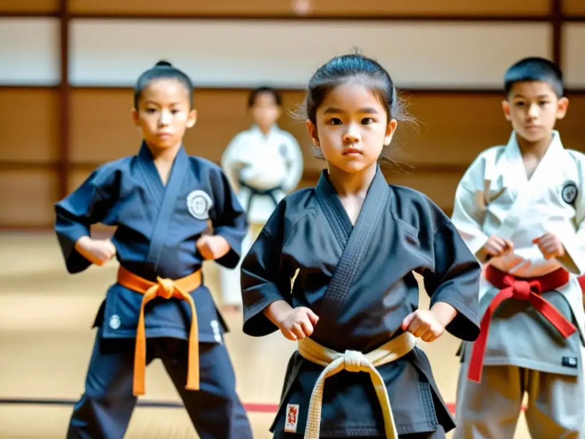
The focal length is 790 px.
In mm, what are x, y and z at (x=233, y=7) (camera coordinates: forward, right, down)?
(10188, -754, -2727)

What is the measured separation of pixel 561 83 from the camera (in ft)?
9.26

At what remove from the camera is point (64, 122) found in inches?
409

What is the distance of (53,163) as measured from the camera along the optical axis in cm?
1054

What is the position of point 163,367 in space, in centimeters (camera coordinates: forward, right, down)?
(431, -71, 81)

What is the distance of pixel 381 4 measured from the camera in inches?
396

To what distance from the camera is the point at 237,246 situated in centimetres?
294

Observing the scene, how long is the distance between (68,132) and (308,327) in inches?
366

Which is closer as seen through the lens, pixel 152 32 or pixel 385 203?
pixel 385 203

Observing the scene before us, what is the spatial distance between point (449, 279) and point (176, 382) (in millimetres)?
1225

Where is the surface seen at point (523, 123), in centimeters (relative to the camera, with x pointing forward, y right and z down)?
(277, 81, -34)

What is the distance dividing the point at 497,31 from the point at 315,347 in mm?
8818

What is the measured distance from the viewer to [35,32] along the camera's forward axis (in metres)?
10.3

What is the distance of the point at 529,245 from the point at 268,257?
3.64ft

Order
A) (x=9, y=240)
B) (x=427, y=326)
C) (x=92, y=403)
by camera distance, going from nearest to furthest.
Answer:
(x=427, y=326), (x=92, y=403), (x=9, y=240)

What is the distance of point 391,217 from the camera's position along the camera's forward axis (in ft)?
6.27

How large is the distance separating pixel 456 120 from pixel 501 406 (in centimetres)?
796

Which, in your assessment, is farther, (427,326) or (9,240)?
(9,240)

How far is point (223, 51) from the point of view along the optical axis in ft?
33.3

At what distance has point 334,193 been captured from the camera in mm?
1959

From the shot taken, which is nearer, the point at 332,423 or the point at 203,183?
the point at 332,423

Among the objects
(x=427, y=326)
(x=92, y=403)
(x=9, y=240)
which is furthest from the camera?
(x=9, y=240)

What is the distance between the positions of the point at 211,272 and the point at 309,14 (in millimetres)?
3817
